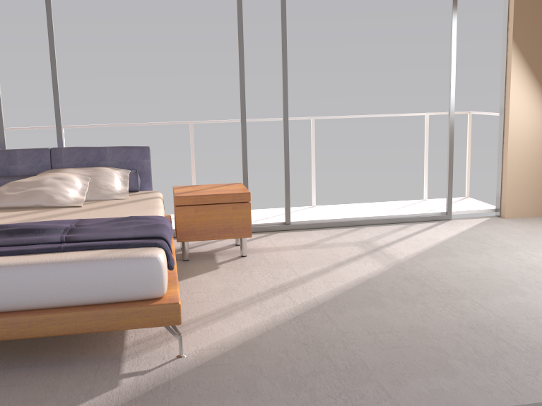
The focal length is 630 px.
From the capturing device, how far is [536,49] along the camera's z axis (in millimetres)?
6302

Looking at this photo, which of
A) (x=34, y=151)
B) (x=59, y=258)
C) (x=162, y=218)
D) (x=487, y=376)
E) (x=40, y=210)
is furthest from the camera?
(x=34, y=151)

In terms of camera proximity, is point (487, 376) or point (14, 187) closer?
point (487, 376)

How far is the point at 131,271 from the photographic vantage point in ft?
10.8

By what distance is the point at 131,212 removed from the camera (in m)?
4.46

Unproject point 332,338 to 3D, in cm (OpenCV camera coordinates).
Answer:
(35, 77, 357)

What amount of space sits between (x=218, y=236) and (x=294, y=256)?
0.67m

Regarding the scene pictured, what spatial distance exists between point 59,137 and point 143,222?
89.8 inches

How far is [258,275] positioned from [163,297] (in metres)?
1.48

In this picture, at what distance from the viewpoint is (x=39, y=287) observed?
3206 mm

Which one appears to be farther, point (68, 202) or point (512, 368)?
point (68, 202)

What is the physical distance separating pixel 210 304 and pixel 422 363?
1.53 metres

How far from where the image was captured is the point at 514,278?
458cm

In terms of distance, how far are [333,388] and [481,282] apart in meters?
1.96

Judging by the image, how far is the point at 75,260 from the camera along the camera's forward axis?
3.25 meters

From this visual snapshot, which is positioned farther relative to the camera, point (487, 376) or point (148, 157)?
point (148, 157)

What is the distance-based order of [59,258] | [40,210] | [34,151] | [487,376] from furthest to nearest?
[34,151] > [40,210] > [59,258] > [487,376]

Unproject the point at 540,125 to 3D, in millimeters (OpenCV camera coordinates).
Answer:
(2761, -797, 6451)

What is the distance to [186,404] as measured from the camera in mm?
2859

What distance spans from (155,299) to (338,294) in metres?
1.45

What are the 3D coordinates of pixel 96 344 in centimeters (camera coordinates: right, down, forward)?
(-99, 81, 356)

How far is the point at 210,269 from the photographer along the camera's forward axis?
16.4 ft

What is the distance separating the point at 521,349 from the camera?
3.36 metres
